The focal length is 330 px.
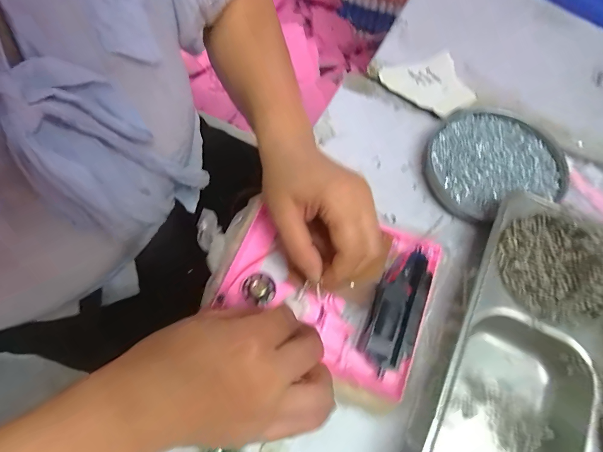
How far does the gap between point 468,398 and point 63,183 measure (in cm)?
33.5

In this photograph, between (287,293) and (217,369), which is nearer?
(217,369)

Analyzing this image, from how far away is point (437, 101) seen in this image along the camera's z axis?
0.399 metres

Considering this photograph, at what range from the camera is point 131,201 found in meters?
0.244

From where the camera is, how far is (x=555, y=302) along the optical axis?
271 mm

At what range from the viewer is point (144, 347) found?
0.184m

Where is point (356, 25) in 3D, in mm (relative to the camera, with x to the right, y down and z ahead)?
(202, -739, 1256)

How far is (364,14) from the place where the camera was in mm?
1220

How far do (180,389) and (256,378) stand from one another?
0.041 meters

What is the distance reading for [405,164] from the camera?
374mm

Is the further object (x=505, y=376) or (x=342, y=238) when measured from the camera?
(x=505, y=376)

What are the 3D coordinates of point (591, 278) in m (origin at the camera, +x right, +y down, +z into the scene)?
(0.231, 0.043, 0.266)

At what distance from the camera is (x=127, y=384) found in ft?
0.569

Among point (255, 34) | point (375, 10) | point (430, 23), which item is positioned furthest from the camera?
point (375, 10)

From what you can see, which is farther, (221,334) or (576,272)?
(576,272)

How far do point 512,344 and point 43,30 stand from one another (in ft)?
1.281

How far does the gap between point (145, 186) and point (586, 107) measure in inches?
20.81

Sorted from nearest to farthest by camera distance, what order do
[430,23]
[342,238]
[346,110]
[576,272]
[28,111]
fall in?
[28,111] < [342,238] < [576,272] < [346,110] < [430,23]

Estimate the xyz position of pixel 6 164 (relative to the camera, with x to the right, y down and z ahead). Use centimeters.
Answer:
(-15.8, -3.2, 17.6)

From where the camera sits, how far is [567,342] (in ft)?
0.867

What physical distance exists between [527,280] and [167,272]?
1.213 feet

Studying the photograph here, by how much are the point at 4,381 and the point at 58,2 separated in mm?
698

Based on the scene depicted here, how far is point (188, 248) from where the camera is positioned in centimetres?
41.0
